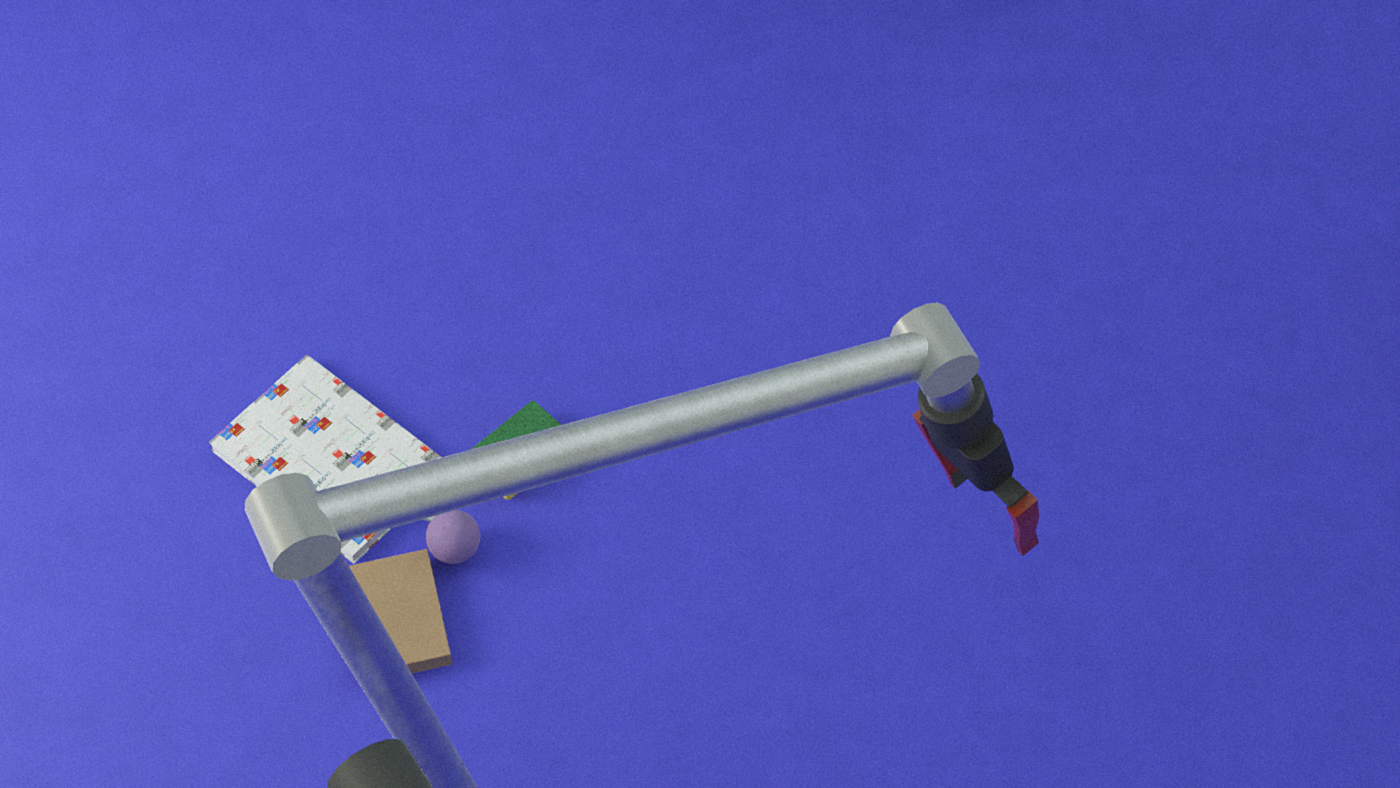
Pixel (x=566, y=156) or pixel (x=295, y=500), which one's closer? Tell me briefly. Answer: That would be pixel (x=295, y=500).
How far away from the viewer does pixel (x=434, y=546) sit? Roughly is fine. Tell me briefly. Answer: Roughly 9 feet from the viewpoint.
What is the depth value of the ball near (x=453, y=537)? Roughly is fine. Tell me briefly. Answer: About 9 feet.
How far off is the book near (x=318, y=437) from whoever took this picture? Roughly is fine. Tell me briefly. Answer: Estimated at 9 feet.
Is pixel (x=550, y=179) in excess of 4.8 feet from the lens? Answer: yes
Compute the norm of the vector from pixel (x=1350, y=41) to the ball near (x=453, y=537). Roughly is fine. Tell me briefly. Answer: About 4 feet.
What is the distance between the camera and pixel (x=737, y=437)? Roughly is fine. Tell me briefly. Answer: It's about 9 feet away.
